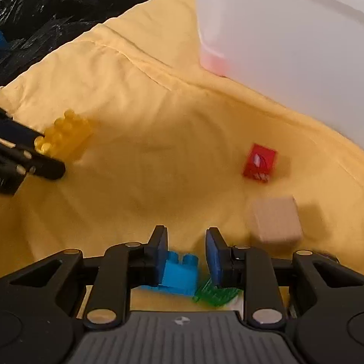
real distance pixel (276, 238) to pixel (31, 78) ... 0.310 m.
viewer distance to pixel (309, 98) ... 0.218 m.
range to the blue brick at (178, 272) ... 0.155 m.
pixel (182, 58) z distance from camera ... 0.291 m.
camera-to-pixel (7, 354) distance ... 0.040 m.
depth diff pixel (31, 78) - pixel (276, 238) ... 0.127 m.
which nearer pixel (9, 39) vs pixel (114, 89) ... Pixel (114, 89).
